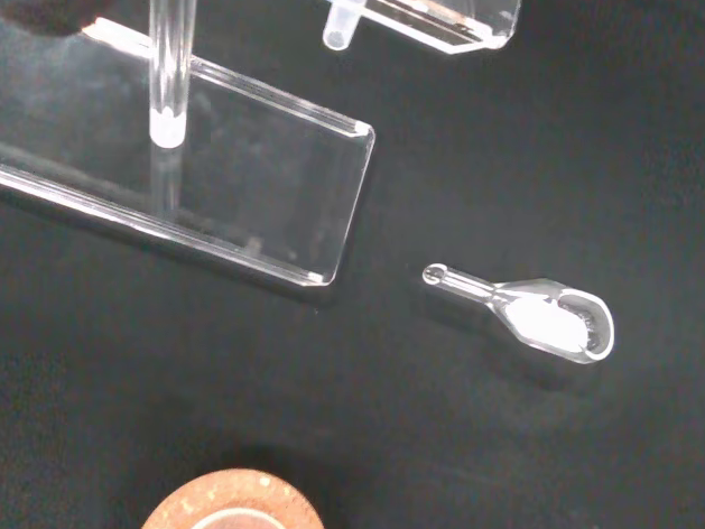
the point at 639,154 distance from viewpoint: 42cm
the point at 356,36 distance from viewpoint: 39cm
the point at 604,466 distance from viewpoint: 35cm
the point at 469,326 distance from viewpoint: 36cm
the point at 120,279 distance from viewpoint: 32cm
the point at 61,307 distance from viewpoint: 30cm
